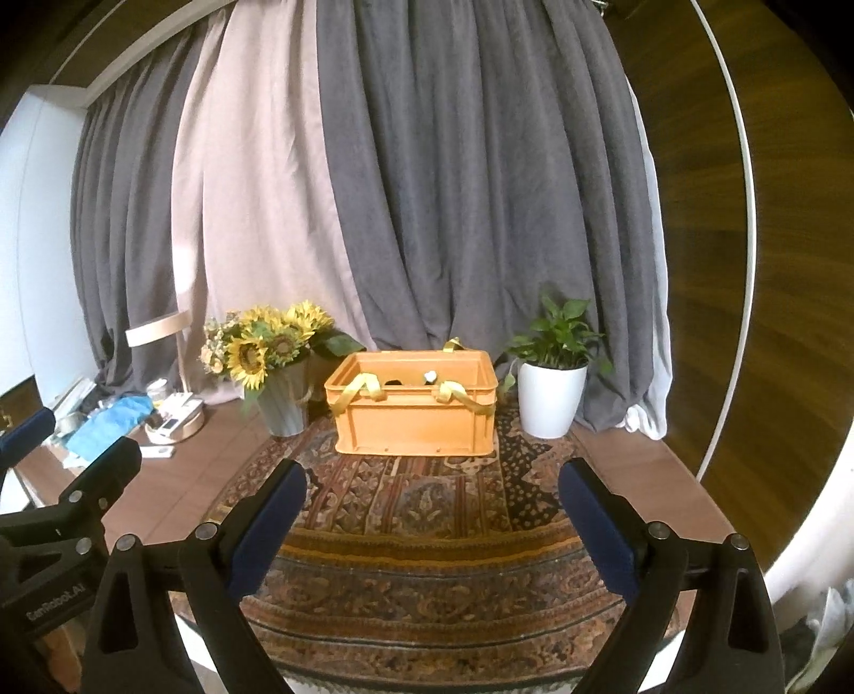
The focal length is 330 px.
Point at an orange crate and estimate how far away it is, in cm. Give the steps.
Location: (407, 423)
Edge pixels: (329, 402), (495, 402)
Apparent span = 495 - 329 = 166 px
True span ≈ 28.0 cm
Depth = focal length · true span / apparent span = 330 · 28.0 / 166 = 55.7 cm
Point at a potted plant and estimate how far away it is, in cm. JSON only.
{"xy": [555, 355], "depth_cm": 58.6}
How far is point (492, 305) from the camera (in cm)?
67.7
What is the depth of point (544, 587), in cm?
31.4
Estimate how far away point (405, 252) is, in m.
0.672
